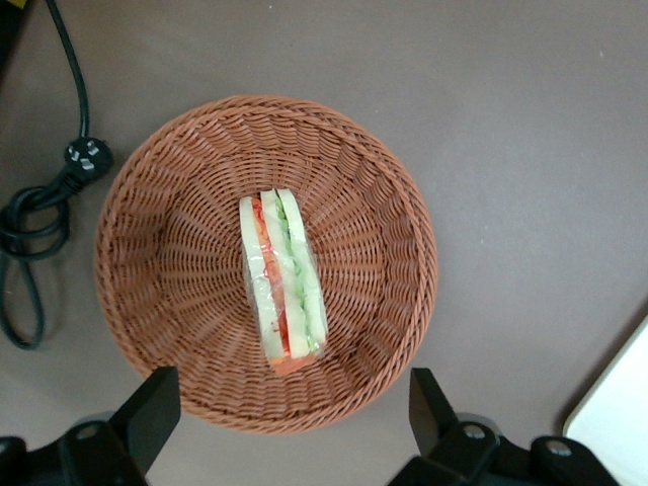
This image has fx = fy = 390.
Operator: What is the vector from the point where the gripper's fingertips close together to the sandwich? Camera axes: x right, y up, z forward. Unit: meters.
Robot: (-0.018, 0.023, 0.125)
